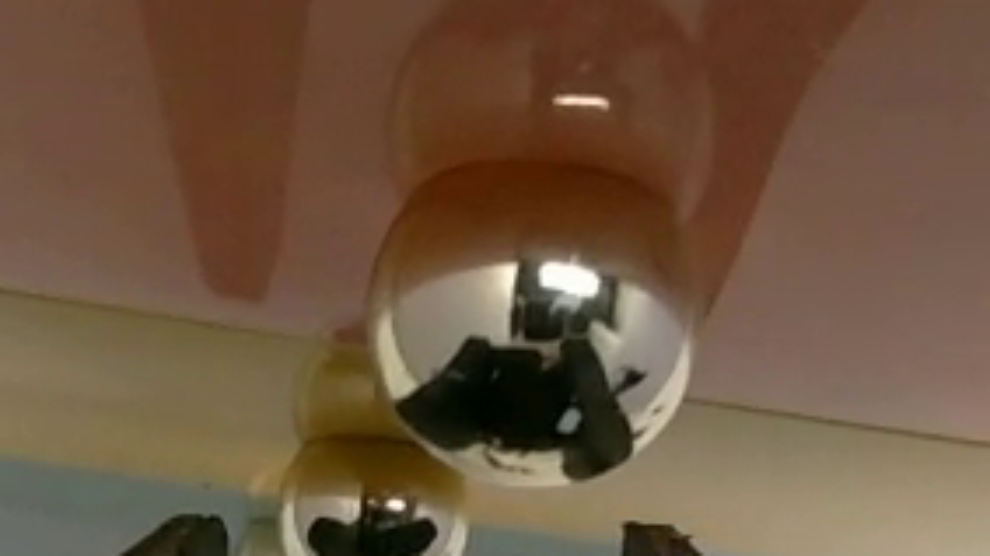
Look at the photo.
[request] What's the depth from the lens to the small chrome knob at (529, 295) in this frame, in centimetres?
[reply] The small chrome knob at (529, 295) sits about 8.9cm away.
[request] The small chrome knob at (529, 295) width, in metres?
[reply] 0.023m or so.
